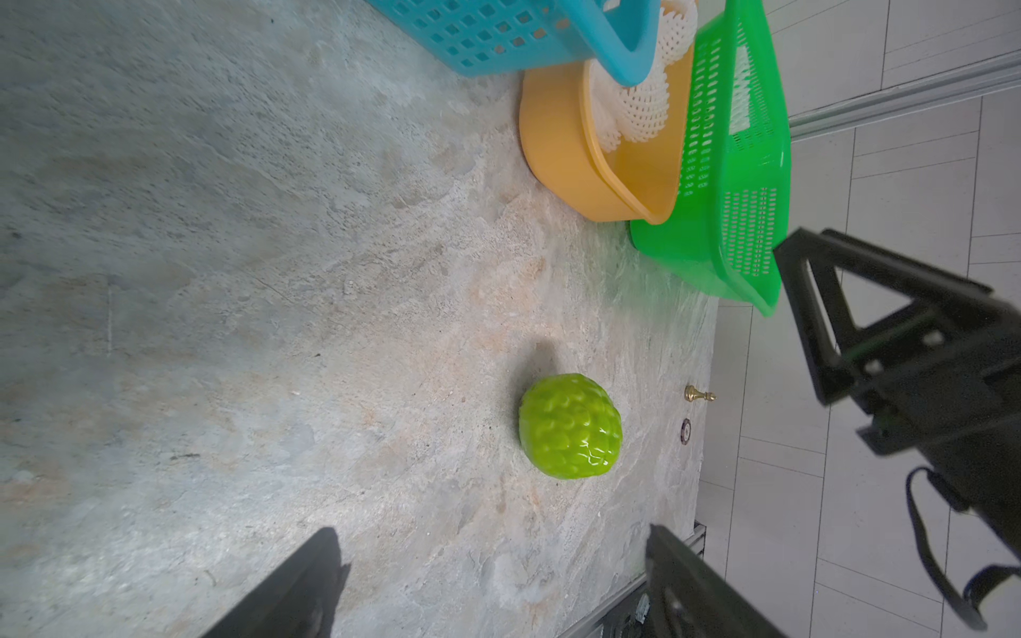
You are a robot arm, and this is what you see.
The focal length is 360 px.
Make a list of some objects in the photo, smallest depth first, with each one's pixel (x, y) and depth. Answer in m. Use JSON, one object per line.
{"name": "blue plastic basket", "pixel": [473, 38], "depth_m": 0.177}
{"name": "orange plastic container", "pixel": [560, 145], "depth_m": 0.234}
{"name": "green bumpy fruit", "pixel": [570, 427], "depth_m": 0.236}
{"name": "white mesh cloth", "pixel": [638, 113], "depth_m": 0.293}
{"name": "green plastic basket", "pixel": [722, 229], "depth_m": 0.305}

